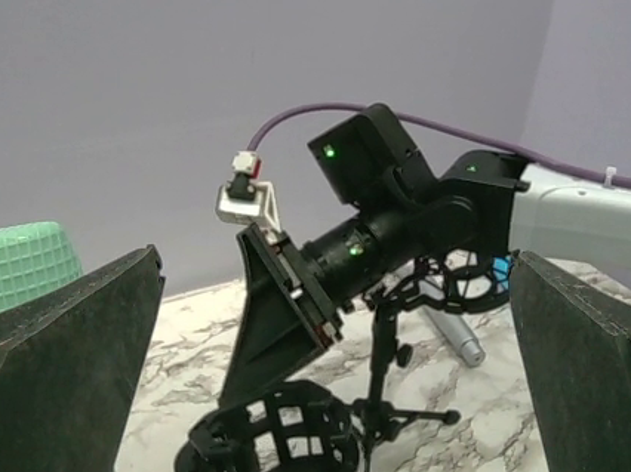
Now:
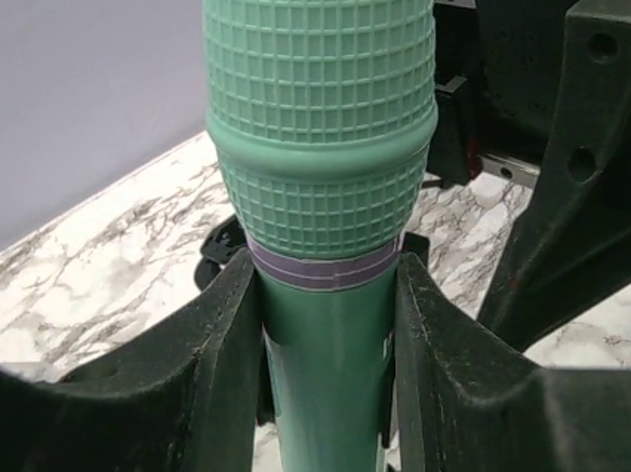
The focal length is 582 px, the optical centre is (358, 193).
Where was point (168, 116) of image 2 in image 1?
[195, 260]
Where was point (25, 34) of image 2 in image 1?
[100, 156]
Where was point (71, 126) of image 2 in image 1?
[104, 247]
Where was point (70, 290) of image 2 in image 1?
hidden
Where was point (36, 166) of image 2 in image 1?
hidden
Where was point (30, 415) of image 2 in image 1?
on the gripper
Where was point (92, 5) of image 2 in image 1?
[169, 147]
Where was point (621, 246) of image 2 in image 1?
moved
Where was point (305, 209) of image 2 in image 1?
out of view
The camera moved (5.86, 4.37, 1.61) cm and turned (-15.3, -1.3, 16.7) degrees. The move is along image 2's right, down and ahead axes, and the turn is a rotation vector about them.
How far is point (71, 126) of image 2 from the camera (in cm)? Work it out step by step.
Same point in image 1: (104, 247)
Lens distortion: small
Without the rotation = (104, 247) rotated by (15.3, 1.3, -16.7) degrees = (124, 161)
Shift in x = 124 - 71 = 53 px
Pixels from centre = 124 - 358 = -234 px
Depth = (focal length × move right - pixels from centre × move ahead) / shift = (582 × 5.86 - (-234) × 1.61) / 53 = (3410.52 - (-376.74)) / 53 = 3787.26 / 53 = 71.5 cm
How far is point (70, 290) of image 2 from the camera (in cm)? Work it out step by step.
Same point in image 1: hidden, so can't triangulate
Depth by eye ≈ 64.2 cm
